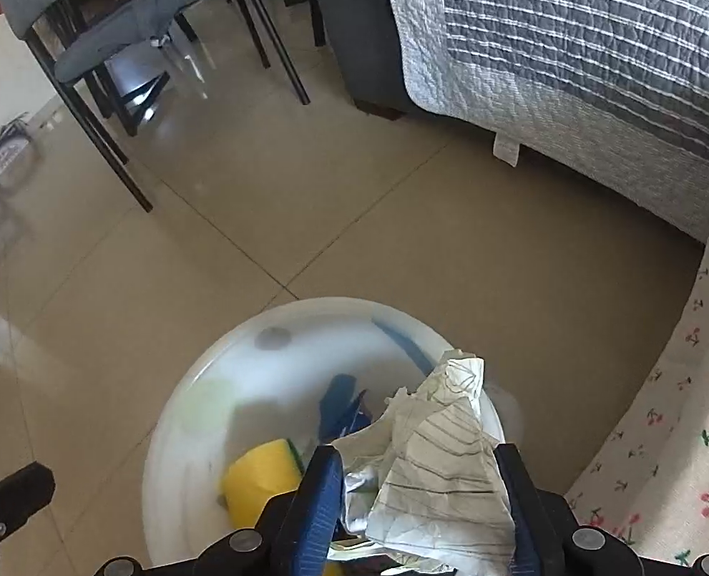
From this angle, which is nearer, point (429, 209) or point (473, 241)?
point (473, 241)

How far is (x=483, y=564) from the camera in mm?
89

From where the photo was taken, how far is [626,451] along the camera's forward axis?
24.2 centimetres

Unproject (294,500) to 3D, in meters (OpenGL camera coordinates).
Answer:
(-0.015, -0.046, -0.089)

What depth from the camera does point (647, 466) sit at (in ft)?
0.691

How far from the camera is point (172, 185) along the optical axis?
97.3 centimetres

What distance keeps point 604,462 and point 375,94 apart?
74.0 centimetres

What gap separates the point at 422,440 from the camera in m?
0.117

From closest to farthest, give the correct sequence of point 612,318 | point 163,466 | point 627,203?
point 163,466
point 612,318
point 627,203

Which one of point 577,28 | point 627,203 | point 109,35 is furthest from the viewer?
point 109,35

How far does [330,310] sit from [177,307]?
22.77 inches

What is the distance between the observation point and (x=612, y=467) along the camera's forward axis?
9.53 inches

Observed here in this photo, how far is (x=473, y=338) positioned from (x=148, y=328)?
54.6cm

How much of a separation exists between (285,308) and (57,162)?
186.3 centimetres

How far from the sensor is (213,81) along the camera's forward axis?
131.6cm

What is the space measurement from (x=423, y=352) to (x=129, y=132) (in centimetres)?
145.3

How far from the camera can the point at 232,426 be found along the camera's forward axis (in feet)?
0.847

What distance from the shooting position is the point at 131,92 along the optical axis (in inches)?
58.38

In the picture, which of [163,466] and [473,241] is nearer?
[163,466]

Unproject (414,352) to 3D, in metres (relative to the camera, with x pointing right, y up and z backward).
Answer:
(0.028, -0.030, -0.204)

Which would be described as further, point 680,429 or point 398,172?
point 398,172

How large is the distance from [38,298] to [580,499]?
1.210 metres

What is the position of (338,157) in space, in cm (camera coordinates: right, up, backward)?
(-3.5, 25.1, -82.3)
